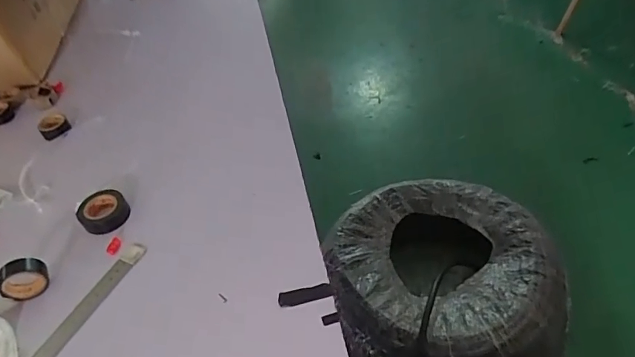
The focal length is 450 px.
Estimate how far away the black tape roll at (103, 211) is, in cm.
51.1
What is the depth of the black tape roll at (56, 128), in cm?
63.4
